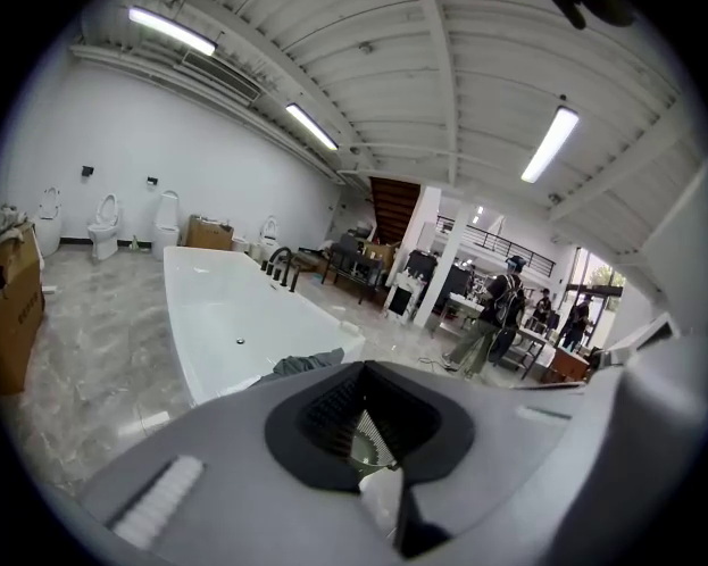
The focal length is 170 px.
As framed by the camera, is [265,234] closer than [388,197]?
Yes

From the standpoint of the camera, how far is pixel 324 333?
0.887 metres

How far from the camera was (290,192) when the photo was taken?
3478 millimetres

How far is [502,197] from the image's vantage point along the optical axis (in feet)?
6.974

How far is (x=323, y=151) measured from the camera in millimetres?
3257

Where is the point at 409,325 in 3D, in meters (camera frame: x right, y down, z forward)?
(0.941, 0.727, 2.787)

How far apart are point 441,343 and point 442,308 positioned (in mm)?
762

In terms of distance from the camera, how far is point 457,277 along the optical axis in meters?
2.853

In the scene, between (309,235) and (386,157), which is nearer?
(386,157)

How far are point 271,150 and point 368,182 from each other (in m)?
2.335

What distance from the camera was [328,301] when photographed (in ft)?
8.551

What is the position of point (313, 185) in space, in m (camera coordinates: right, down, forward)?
(-1.026, -2.418, 3.875)

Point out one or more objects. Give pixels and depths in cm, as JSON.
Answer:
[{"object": "cloth", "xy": [296, 365], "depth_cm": 46.5}, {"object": "tub", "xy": [235, 322], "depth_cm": 118.0}]

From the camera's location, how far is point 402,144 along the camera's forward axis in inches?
79.81

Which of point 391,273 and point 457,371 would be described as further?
point 391,273

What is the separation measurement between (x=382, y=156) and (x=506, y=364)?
14.369 feet

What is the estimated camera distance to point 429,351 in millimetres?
2093

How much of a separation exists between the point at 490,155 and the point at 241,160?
3.935 metres
